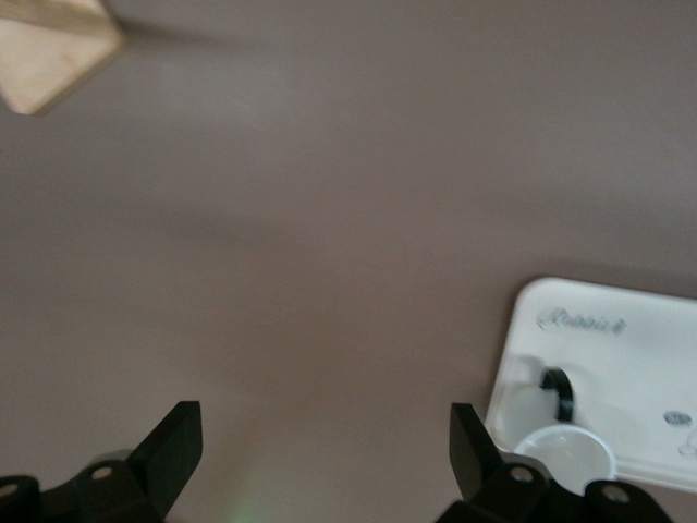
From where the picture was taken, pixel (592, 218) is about 42.8 centimetres away.
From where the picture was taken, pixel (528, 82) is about 40.4 centimetres away.
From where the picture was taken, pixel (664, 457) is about 48.2 centimetres away.
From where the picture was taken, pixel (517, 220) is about 43.9 centimetres away.
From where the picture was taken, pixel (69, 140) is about 49.4 centimetres away.
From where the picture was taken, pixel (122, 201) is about 50.4 centimetres away.
